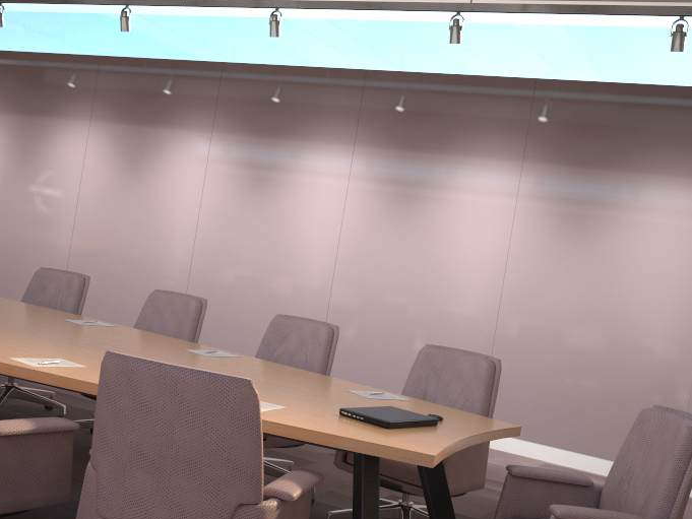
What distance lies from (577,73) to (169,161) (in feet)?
13.1

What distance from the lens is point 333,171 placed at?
26.7 feet

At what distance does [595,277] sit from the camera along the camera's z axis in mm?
7024

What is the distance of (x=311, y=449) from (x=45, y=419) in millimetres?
3358

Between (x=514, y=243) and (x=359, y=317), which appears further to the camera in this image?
(x=359, y=317)

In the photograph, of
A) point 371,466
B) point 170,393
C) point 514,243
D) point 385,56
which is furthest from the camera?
point 385,56

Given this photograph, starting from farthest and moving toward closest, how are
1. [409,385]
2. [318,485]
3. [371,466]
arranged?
1. [318,485]
2. [409,385]
3. [371,466]

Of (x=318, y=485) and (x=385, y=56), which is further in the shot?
(x=385, y=56)

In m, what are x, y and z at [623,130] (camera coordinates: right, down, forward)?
(2.16, -1.01, 7.02)

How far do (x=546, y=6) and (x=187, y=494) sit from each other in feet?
15.2

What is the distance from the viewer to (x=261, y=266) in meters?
8.40

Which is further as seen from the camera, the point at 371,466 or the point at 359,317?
the point at 359,317

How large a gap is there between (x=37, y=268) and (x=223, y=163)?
8.32 feet

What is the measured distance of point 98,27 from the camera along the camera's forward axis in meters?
9.95

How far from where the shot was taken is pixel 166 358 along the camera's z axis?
4.05 metres

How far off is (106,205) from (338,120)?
2.74m

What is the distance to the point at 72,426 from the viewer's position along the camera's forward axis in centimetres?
304

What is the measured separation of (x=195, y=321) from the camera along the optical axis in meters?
5.42

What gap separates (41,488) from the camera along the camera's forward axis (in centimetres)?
300

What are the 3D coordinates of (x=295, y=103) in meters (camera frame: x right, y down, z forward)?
(-0.47, -1.45, 8.37)

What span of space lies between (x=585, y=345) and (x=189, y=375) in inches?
203

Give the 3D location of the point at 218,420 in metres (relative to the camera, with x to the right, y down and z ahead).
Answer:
(-0.34, 0.44, 2.43)

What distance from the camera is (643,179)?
692 centimetres
